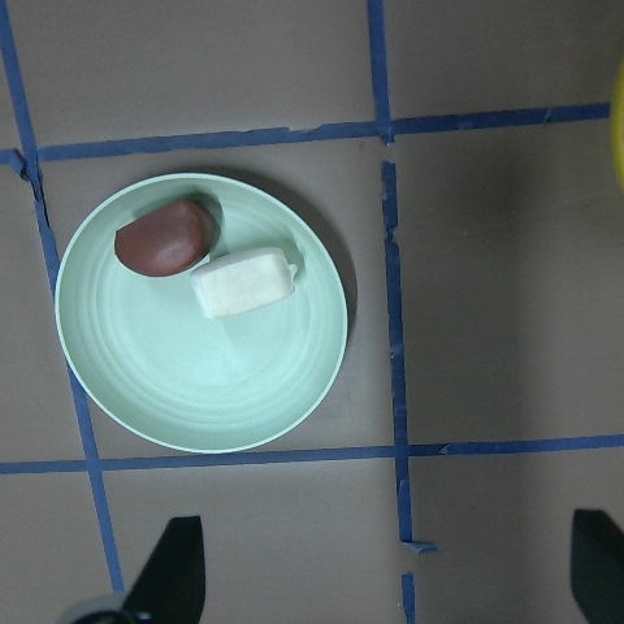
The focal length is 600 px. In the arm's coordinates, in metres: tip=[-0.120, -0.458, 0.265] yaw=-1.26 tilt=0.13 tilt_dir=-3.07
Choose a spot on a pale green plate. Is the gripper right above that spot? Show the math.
Pale green plate: at (198, 384)
Spot straight below the gripper: (368, 302)
Gap right in the image ≈ -0.126 m
Gap up in the image ≈ -0.059 m
Image right, in the arm's axes = (cos(yaw), sin(yaw)) = (cos(-1.26), sin(-1.26)) = (0.306, -0.952)
Image up, in the arm's axes = (-sin(yaw), cos(yaw)) = (0.952, 0.306)
Move = gap right * image right + gap up * image up = -0.126 * (0.306, -0.952) + (-0.059) * (0.952, 0.306) = (-0.095, 0.102) m
Goal = tip + move = (-0.120, -0.458) + (-0.095, 0.102) = (-0.215, -0.356) m
Length of the move = sqrt((-0.095)^2 + 0.102^2) = 0.139 m
Lined up (within 0.02 m)? 0.139 >= 0.02, so no
